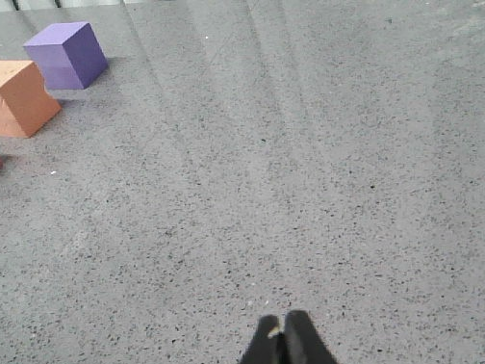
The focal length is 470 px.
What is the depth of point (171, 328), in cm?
31.8
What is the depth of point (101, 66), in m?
0.622
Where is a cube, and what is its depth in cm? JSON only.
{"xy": [65, 50], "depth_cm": 56.6}
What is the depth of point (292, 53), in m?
0.572
